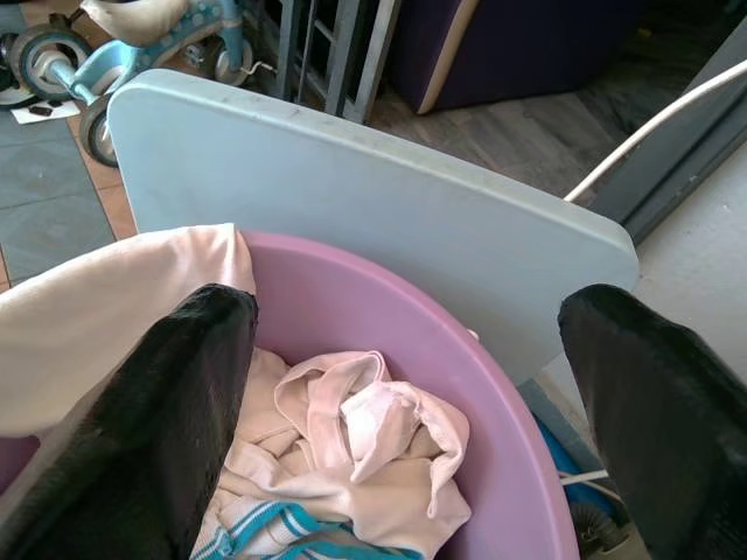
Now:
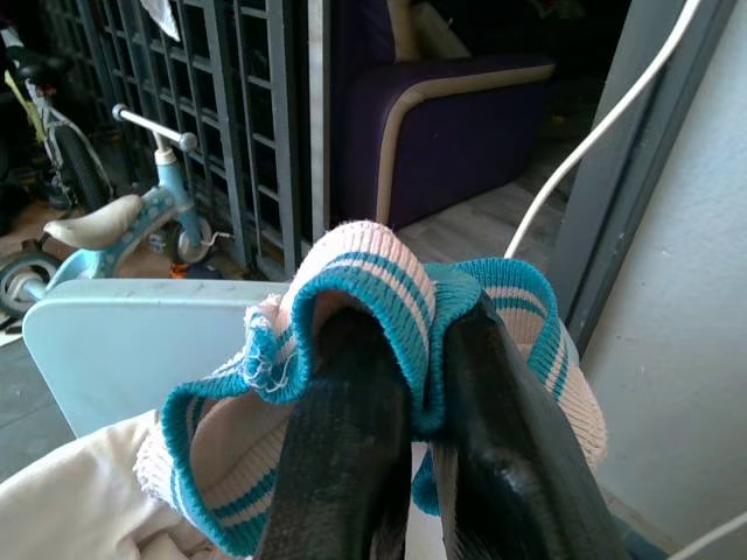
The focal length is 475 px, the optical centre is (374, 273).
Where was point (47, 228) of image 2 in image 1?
[83, 5]
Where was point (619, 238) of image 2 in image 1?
[688, 180]
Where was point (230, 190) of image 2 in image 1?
[284, 17]
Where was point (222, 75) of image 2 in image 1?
out of view
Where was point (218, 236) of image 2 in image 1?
[260, 66]
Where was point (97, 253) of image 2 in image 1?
[133, 50]
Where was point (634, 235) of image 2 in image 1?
[703, 181]
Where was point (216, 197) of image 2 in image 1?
[264, 22]
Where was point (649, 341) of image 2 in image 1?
[669, 287]
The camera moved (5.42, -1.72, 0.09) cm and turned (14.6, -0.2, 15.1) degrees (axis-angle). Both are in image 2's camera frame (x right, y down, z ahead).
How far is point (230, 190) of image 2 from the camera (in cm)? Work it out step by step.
Match in image 1: (284, 17)
Lens distortion: small
With the camera's turn undone = (284, 17) rotated by (-14.6, 0.2, -15.1) degrees = (251, 184)
Parallax in x = 251 - 230 = 21 px
Pixels from centre = 251 - 374 = -123 px
Depth = (focal length · move right - pixels from centre · move ahead) / parallax = (475 · 5.42 - (-123) · 0.09) / 21 = (2574.5 - (-11.07)) / 21 = 2585.57 / 21 = 123.1 cm
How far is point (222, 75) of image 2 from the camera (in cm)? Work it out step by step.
Match in image 1: out of view, so can't triangulate
Estimated depth ≈ 108.1 cm
